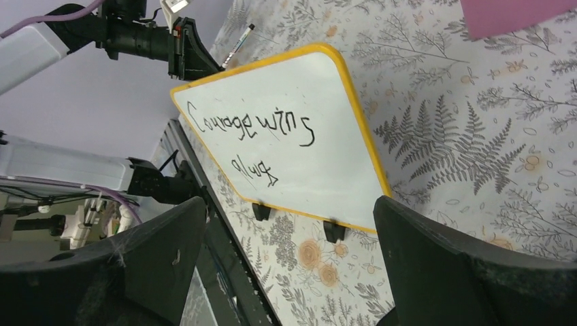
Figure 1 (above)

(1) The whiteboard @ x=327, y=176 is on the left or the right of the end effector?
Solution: right
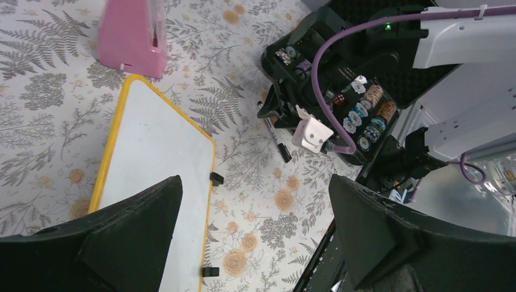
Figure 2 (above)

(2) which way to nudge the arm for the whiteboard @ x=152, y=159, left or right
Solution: left
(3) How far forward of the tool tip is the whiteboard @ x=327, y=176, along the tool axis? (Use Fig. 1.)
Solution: 10.9 cm
